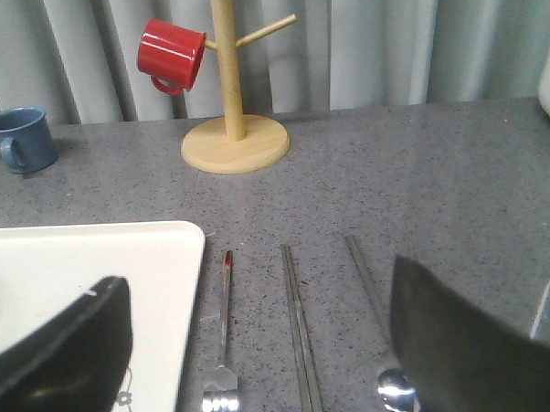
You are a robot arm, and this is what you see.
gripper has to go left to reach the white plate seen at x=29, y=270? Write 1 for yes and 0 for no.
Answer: 1
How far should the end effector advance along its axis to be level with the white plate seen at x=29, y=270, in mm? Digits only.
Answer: 275
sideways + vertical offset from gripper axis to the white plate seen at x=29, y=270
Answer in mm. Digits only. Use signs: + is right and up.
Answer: (-219, -159)
